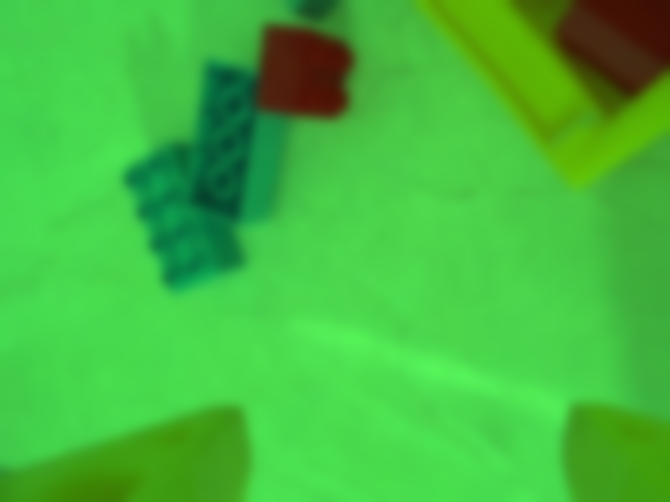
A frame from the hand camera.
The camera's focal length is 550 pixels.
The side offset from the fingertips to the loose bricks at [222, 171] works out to 76 mm to the left.
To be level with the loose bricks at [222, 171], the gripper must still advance 150 mm.
